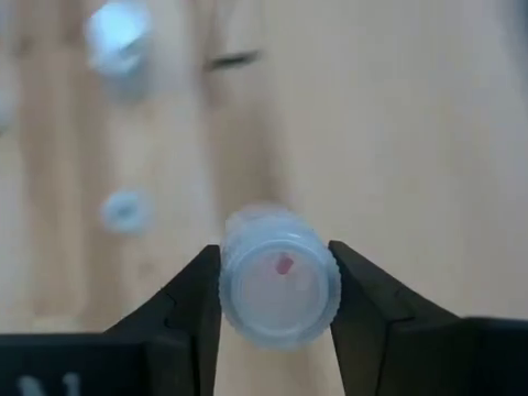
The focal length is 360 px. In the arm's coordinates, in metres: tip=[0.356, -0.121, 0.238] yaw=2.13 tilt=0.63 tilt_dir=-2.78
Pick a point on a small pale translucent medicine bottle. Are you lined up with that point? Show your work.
Small pale translucent medicine bottle: at (275, 274)
Where the gripper would land if it went straight down: (263, 260)
Offset right in the image ≈ -0.002 m
Offset up in the image ≈ -0.006 m
Image right, in the arm's axes = (cos(yaw), sin(yaw)) = (cos(2.13), sin(2.13)) = (-0.531, 0.848)
Image up, in the arm's axes = (-sin(yaw), cos(yaw)) = (-0.848, -0.531)
Move = offset right * image right + offset up * image up = -0.002 * (-0.531, 0.848) + (-0.006) * (-0.848, -0.531) = (0.006, 0.001) m
Target = tip + move = (0.356, -0.121) + (0.006, 0.001) = (0.362, -0.120) m
Distance to move = sqrt(0.006^2 + 0.001^2) = 0.006 m
Lined up (within 0.02 m)? 0.006 < 0.02, so yes
